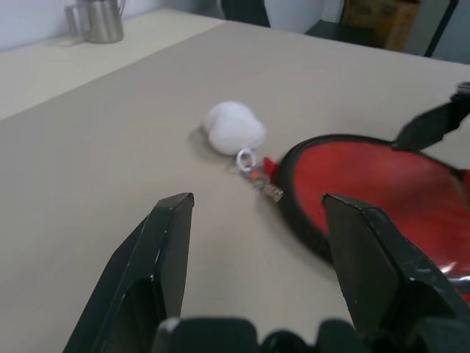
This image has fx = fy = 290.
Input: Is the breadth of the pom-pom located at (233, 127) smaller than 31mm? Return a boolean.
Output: false
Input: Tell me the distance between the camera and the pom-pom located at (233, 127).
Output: approximately 271mm
